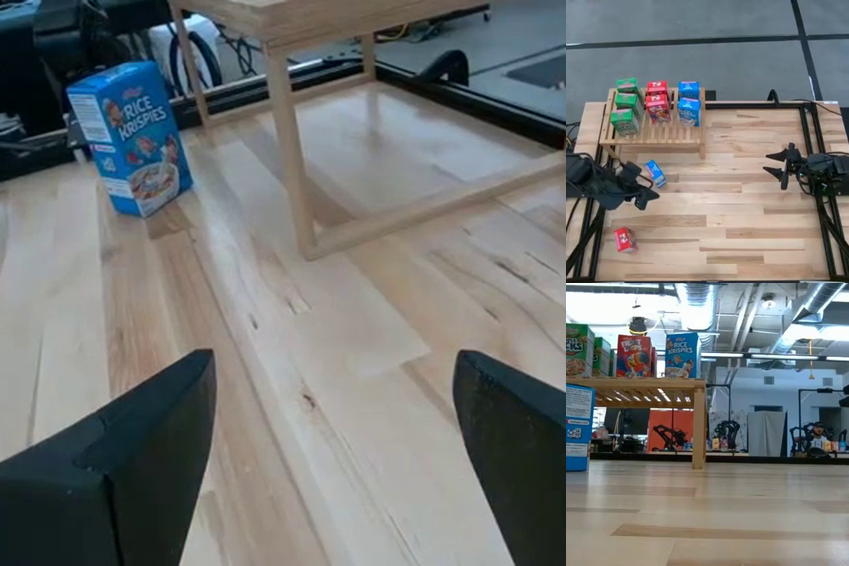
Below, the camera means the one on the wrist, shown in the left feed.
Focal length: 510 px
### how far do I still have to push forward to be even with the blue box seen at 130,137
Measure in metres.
0.376

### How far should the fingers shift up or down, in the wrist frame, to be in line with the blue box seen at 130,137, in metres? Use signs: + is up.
0.022

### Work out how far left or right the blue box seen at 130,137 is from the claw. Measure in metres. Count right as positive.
-0.152

